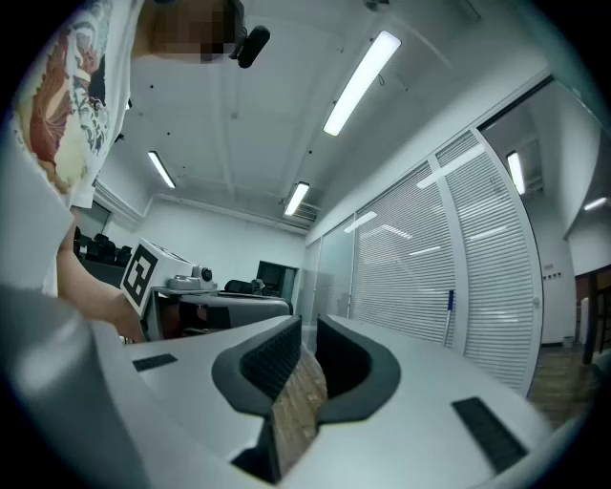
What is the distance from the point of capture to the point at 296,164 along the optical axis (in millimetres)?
2850

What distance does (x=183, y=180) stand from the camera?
309.5 cm

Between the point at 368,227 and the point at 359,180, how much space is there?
912 mm

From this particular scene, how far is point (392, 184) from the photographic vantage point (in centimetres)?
141.1

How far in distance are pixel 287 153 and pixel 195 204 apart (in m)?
2.98

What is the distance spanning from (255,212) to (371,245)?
11.333ft

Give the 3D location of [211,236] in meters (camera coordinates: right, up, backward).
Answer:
(-2.716, 0.256, -3.570)

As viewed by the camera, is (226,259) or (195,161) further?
(226,259)

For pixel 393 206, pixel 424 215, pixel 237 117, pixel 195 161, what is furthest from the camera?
pixel 195 161

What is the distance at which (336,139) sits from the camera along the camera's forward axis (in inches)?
91.60

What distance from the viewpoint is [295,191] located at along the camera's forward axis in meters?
2.56

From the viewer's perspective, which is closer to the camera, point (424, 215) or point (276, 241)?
point (424, 215)

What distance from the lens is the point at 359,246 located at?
1848mm

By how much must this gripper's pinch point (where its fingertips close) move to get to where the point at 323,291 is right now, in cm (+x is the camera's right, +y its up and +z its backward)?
(26.0, -77.8, -241.3)

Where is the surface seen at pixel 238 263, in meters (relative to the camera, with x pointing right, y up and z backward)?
(-1.965, -0.487, -3.752)

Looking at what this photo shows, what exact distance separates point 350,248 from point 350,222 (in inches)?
17.60

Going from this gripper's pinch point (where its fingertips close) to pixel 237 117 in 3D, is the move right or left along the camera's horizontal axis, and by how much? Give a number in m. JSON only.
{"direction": "left", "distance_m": 1.236}

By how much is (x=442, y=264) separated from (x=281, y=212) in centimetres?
405.9

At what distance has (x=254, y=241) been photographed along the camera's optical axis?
158.71 inches

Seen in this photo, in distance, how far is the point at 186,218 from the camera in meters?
3.35

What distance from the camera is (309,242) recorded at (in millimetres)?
3955

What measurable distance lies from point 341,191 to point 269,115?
1.89 metres

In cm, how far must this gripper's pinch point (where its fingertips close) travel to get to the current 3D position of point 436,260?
121.4

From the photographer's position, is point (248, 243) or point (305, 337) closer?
point (305, 337)

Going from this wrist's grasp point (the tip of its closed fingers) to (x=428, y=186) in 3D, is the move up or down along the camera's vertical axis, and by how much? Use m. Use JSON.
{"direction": "up", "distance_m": 0.572}

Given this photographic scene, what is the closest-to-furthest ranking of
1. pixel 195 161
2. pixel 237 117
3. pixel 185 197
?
pixel 237 117, pixel 195 161, pixel 185 197

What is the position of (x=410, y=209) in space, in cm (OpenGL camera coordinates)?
(95.8, 33.8, -117.4)
